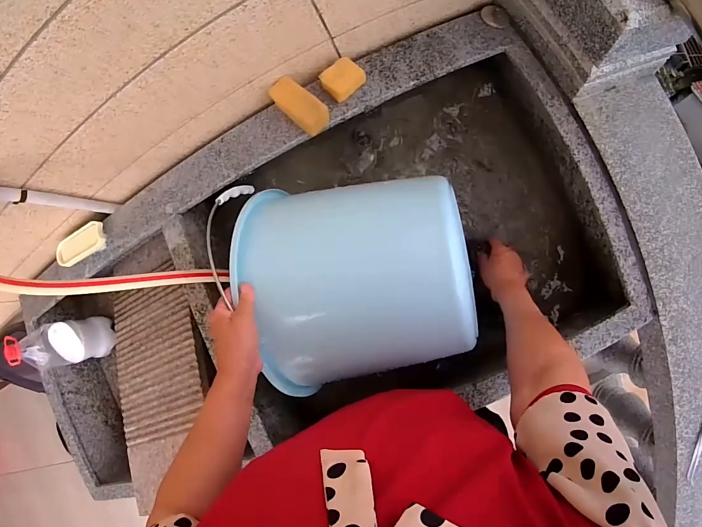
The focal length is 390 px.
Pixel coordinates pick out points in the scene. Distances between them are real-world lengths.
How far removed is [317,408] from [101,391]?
2.041ft

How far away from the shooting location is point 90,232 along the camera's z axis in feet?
2.018

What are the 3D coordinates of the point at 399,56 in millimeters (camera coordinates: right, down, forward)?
(84, -326, 553)

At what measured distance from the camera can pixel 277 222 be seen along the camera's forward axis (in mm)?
555

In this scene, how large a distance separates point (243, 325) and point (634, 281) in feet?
1.848

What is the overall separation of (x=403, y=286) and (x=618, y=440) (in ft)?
1.072

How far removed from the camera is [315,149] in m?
0.729

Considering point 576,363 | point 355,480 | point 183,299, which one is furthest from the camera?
point 183,299

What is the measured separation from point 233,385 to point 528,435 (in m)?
0.310

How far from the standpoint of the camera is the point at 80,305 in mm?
943

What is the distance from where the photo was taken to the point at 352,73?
532 millimetres

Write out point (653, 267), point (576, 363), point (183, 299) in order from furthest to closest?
1. point (183, 299)
2. point (653, 267)
3. point (576, 363)

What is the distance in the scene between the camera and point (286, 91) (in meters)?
0.545

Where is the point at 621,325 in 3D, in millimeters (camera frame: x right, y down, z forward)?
(413, 83, 482)

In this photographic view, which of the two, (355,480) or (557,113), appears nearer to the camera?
(355,480)

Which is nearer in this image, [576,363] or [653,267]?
[576,363]

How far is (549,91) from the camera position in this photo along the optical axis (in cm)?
50.7

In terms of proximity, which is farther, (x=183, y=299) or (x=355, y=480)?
(x=183, y=299)

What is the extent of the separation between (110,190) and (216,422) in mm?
479

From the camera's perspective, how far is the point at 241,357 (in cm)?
42.7

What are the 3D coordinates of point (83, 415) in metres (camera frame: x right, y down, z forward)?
(-0.659, 0.375, 0.751)

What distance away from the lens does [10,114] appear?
0.990 ft

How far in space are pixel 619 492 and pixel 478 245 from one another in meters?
0.565
